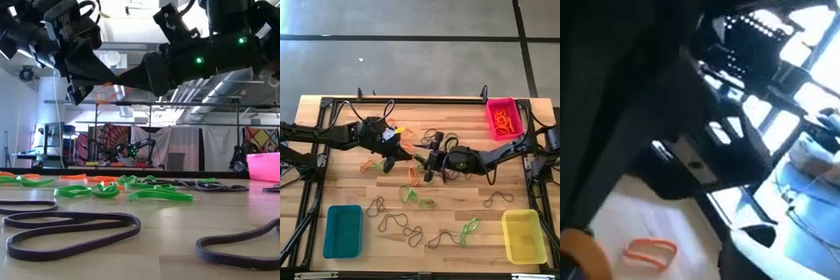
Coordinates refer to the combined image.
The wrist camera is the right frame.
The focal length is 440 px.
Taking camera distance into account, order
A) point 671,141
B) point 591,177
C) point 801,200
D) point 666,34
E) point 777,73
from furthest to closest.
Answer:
1. point 801,200
2. point 777,73
3. point 671,141
4. point 666,34
5. point 591,177

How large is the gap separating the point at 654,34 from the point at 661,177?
8.4 centimetres

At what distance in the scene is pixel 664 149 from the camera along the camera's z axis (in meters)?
0.20

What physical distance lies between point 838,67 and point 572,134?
5.01 m

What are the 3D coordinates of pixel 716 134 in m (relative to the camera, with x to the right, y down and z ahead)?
(0.006, -0.002, 0.193)

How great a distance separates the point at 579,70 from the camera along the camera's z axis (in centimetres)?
11.0

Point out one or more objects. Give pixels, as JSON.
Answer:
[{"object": "band", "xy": [590, 268]}]

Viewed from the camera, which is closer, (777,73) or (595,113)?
(595,113)

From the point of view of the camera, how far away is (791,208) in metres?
3.74

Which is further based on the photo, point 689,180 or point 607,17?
point 689,180

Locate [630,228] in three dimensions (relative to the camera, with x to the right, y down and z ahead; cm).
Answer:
(-7.3, 9.3, 44.9)

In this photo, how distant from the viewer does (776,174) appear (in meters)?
4.25

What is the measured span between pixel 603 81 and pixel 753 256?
0.06 meters

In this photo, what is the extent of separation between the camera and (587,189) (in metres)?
0.11

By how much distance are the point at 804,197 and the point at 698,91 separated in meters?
4.18

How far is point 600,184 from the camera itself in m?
0.11

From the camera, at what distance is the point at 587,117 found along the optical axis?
0.363ft

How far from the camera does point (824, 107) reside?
466.9 centimetres
